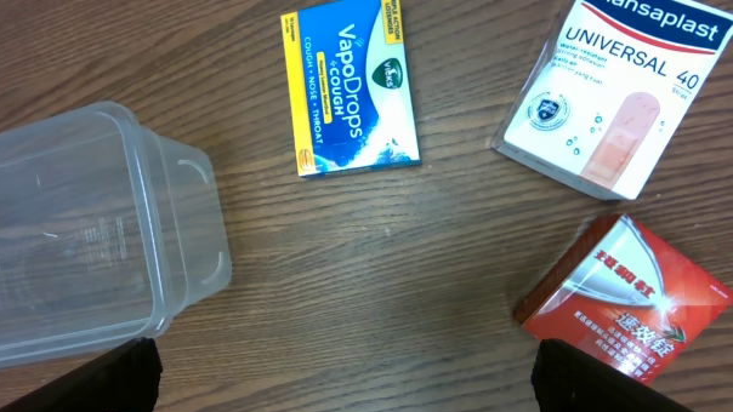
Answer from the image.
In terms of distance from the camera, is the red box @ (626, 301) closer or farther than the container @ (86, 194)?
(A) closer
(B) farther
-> A
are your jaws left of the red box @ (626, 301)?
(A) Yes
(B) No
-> A
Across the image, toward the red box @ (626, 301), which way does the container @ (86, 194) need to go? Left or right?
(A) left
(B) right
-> B
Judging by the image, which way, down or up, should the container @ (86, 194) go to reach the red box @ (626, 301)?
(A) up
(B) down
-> B
